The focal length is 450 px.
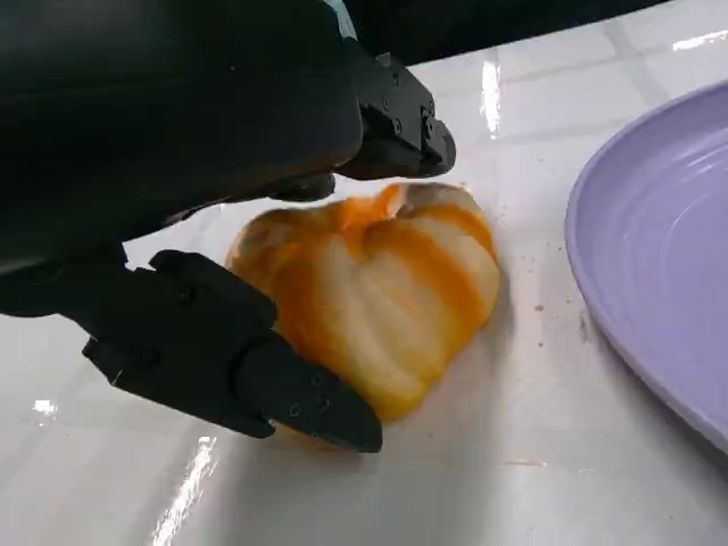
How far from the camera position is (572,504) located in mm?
110

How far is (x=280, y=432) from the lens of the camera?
6.03 inches

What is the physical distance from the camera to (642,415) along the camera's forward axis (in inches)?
4.74

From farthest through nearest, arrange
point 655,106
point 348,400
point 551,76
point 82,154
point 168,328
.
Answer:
1. point 551,76
2. point 655,106
3. point 348,400
4. point 168,328
5. point 82,154

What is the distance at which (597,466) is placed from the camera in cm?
11.4

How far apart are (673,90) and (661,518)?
9.13 inches

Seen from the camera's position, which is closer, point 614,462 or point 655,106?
point 614,462

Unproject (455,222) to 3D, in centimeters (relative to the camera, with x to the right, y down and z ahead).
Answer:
(2.9, -1.8, 15.1)

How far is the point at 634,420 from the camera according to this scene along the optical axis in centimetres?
12.0

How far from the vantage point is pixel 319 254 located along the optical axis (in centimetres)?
13.1

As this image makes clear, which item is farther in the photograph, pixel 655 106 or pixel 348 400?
pixel 655 106

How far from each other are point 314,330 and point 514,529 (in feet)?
0.234

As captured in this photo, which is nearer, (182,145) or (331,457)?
(182,145)

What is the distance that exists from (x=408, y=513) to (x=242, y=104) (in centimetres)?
10.9

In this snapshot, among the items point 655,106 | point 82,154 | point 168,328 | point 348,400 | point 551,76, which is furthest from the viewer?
point 551,76

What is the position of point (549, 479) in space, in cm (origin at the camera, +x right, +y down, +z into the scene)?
(4.7, 5.4, 11.6)

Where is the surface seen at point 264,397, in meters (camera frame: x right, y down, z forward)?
(-0.022, 0.026, 0.095)

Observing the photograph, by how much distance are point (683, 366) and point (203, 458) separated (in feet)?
0.500

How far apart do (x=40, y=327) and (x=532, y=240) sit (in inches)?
10.87

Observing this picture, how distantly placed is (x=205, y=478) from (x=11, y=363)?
168 mm

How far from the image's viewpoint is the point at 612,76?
10.85 inches

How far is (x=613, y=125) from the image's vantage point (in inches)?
9.18

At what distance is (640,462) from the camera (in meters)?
0.112
